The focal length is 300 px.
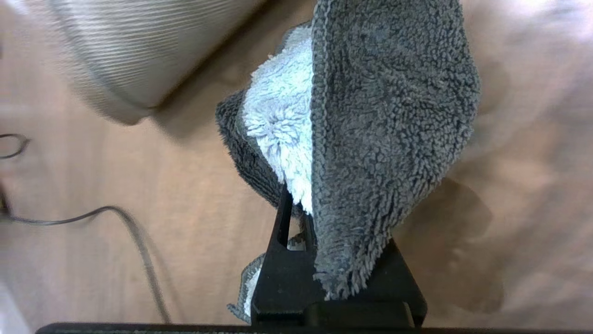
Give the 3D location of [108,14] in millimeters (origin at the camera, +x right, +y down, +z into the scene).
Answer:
(-111, -89, 171)

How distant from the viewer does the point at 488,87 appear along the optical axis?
165 mm

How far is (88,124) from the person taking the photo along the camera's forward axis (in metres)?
0.444

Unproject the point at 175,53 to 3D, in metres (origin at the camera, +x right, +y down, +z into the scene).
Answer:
(-0.080, -0.075, 0.194)

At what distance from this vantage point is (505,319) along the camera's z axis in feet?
0.598

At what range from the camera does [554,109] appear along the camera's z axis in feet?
0.498

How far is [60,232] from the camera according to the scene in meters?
0.602

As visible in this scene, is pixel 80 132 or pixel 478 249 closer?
pixel 478 249

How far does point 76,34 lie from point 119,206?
319 millimetres

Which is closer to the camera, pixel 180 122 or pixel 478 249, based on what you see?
pixel 478 249

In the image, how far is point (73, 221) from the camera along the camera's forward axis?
0.552 meters

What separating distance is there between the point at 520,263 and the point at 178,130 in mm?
318

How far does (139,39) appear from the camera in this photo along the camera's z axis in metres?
0.182

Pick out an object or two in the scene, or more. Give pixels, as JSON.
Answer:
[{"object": "cloth", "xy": [384, 115]}]

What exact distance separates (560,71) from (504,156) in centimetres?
4.8

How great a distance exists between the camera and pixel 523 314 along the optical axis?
0.181 metres

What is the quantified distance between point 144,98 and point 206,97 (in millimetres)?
68
